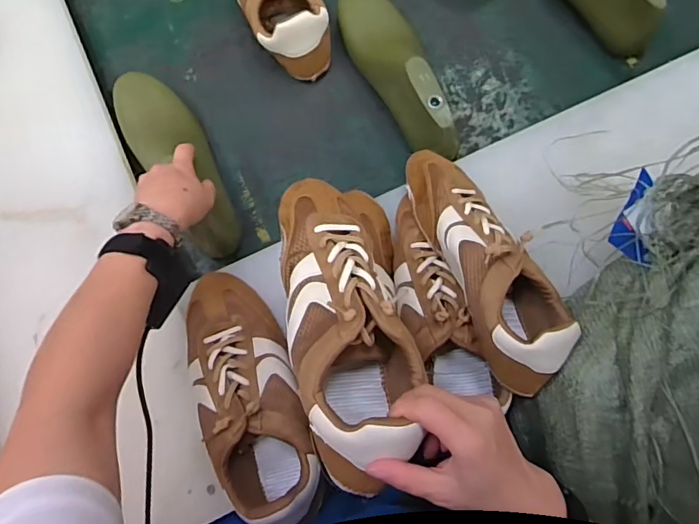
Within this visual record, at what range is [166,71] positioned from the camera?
69.4 cm

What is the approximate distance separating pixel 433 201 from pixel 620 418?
0.834 feet

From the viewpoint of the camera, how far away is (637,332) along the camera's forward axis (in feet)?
1.357

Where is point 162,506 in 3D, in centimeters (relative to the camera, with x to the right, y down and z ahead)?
(-19.3, 25.3, 51.7)

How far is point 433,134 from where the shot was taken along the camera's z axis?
22.93 inches

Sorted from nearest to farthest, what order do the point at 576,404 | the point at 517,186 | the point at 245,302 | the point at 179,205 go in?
the point at 576,404
the point at 179,205
the point at 245,302
the point at 517,186

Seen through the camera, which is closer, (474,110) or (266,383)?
(266,383)

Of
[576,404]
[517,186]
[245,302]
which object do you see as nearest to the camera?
[576,404]

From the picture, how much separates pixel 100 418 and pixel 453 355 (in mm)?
344

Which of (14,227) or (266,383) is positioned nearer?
(266,383)

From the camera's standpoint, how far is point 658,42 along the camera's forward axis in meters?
0.668

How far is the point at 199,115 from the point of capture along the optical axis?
0.680m

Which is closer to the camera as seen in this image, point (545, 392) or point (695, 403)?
point (695, 403)

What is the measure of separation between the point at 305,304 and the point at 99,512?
7.59 inches

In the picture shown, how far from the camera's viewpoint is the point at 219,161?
66.3cm

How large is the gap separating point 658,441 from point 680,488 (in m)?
0.037

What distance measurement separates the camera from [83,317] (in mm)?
372

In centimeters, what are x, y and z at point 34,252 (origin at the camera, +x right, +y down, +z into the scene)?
(-37.2, -1.1, 59.1)

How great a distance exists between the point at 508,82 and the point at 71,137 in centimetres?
56.9

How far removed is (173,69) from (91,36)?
0.139 m

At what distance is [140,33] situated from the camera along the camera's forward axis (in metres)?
0.716

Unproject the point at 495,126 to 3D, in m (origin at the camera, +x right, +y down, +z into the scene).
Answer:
(0.192, -0.178, 0.656)

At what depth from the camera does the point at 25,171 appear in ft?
2.024
